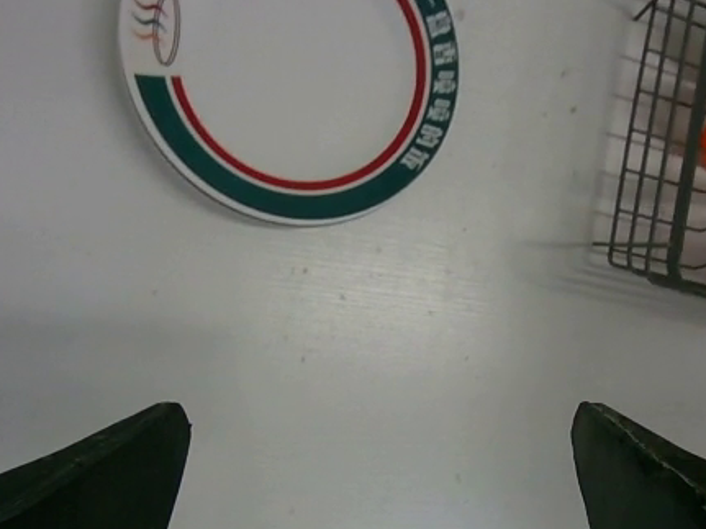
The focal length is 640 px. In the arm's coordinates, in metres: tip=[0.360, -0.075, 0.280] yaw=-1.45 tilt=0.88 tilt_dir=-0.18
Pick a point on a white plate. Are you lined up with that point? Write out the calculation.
White plate: at (292, 71)
Spot straight below the gripper: (248, 351)
Offset right in the image ≈ 0.028 m
Offset up in the image ≈ 0.174 m
Image right, in the arm's axes = (cos(yaw), sin(yaw)) = (cos(-1.45), sin(-1.45)) = (0.121, -0.993)
Image up, in the arm's axes = (-sin(yaw), cos(yaw)) = (0.993, 0.121)
Move = offset right · image right + offset up · image up = 0.028 · (0.121, -0.993) + 0.174 · (0.993, 0.121) = (0.176, -0.007) m
New position = tip + move = (0.360, -0.075) + (0.176, -0.007) = (0.536, -0.082) m
Distance to move = √(0.176² + (-0.007)²) = 0.176 m
Lined up (within 0.02 m)? 0.176 ≥ 0.02, so no
